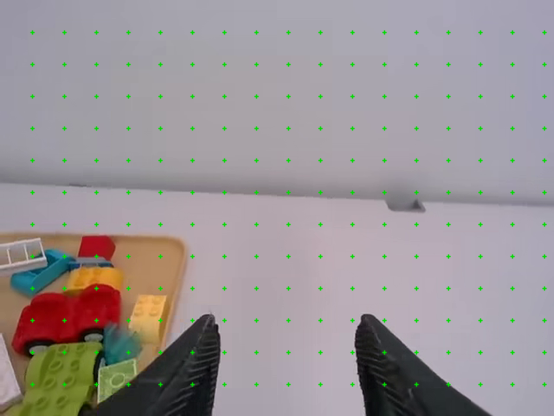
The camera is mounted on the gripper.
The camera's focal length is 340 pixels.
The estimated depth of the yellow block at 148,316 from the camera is 0.36 m.
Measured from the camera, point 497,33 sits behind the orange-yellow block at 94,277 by 0.08 m.
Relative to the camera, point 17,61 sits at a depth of 0.47 m.
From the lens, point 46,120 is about 0.52 m away.
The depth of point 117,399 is 0.05 m.
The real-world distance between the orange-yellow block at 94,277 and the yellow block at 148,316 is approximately 0.09 m.
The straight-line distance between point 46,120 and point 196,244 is 0.31 m.
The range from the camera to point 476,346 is 0.39 m.
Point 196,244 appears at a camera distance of 0.48 m.
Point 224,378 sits 0.34 m from the camera.
